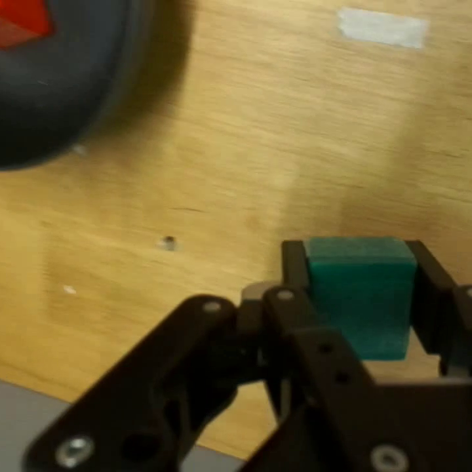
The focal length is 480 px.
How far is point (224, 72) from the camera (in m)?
0.253
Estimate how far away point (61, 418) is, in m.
0.083
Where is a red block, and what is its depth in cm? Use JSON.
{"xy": [5, 27], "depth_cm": 23.8}
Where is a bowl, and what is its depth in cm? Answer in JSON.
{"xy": [25, 124], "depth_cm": 25.8}
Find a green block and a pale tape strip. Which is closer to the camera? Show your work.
Green block: at (364, 302), depth ≈ 14.9 cm
Pale tape strip: at (382, 27), depth ≈ 22.8 cm
Comparison: 14.9 < 22.8
Answer: green block
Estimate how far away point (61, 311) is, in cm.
33.4
